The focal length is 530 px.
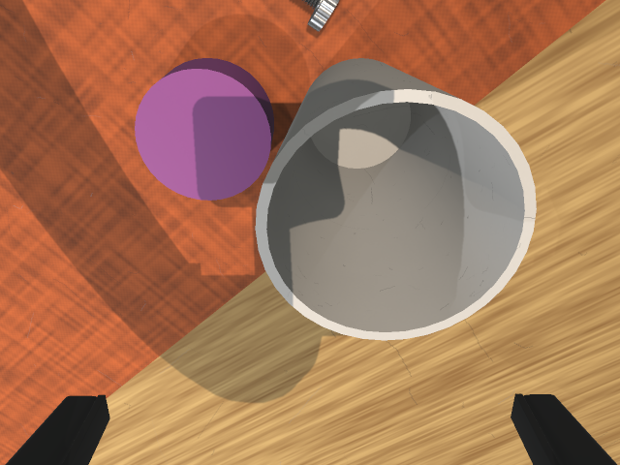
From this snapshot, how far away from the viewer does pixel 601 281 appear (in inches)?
11.13

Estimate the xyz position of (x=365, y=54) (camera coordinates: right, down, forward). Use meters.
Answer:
(0.024, -0.077, 0.227)

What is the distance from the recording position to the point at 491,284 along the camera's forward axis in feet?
0.492

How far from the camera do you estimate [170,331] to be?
29.5 centimetres

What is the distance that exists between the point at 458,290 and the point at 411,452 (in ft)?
0.734

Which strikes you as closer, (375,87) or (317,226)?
(375,87)

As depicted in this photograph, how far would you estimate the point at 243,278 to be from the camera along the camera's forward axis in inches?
11.00

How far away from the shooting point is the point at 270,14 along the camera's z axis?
0.720 feet

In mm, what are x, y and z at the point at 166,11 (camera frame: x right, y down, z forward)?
(-60, -92, 219)

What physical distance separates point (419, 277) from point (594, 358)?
0.195m

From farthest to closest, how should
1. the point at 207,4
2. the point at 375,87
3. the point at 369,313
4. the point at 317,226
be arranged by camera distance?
the point at 207,4
the point at 317,226
the point at 369,313
the point at 375,87

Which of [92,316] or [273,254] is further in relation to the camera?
[92,316]

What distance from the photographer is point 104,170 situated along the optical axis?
251mm

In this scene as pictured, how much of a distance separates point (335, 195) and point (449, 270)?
6.8 centimetres

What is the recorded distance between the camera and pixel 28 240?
0.268 m

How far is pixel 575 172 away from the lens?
0.833 feet

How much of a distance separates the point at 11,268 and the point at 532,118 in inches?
10.62
